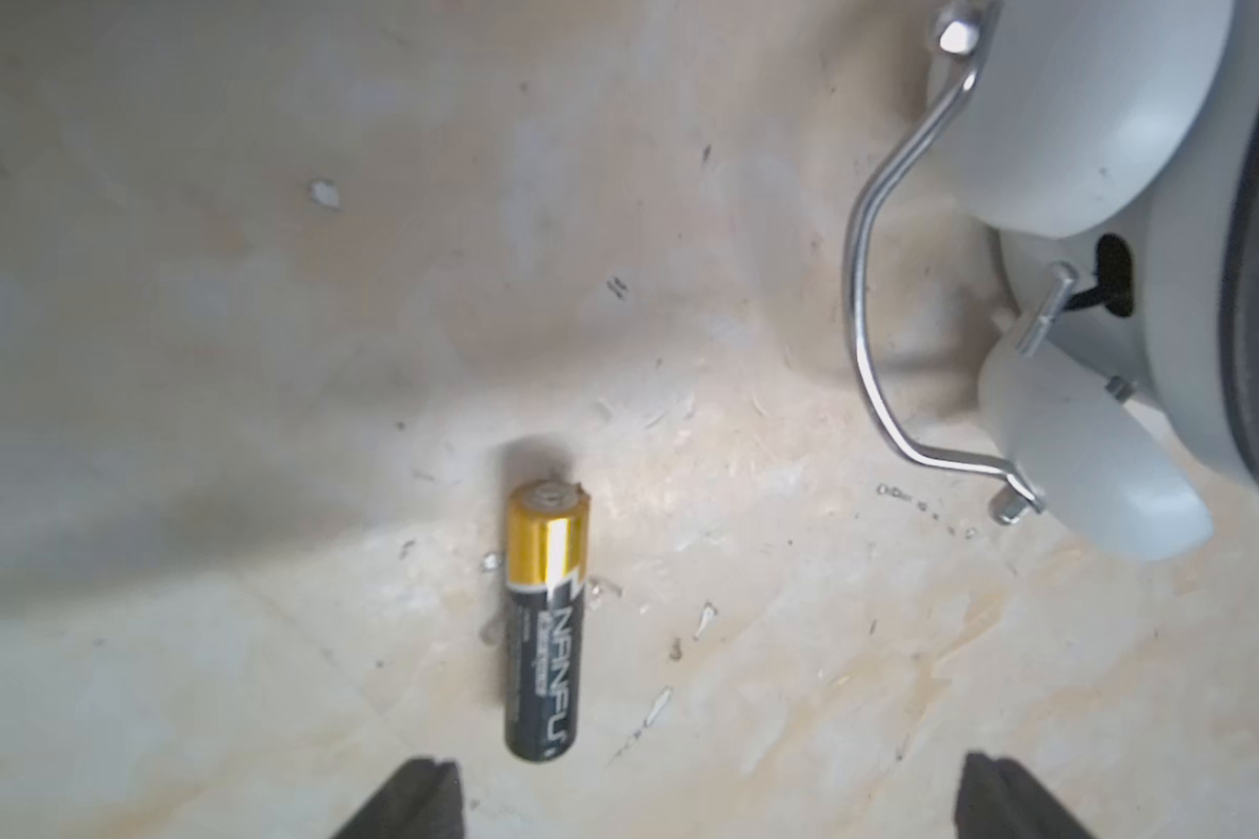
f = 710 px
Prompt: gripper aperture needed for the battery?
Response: Maybe 0.5 inches.

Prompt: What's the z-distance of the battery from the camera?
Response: Its depth is about 4.6 inches.

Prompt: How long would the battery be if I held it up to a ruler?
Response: About 2.0 inches.

